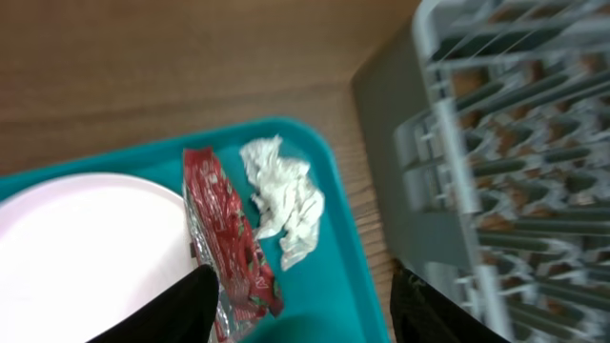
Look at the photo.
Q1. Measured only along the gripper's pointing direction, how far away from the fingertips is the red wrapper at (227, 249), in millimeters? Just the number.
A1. 89

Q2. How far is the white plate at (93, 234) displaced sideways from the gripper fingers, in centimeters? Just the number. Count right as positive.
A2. -15.2

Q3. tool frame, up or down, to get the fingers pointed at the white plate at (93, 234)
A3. down

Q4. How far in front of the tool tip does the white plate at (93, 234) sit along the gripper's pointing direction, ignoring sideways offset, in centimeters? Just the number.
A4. 10.7

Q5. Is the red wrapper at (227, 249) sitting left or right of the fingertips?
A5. left

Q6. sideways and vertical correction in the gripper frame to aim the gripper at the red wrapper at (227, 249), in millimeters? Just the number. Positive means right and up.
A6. -51, -62

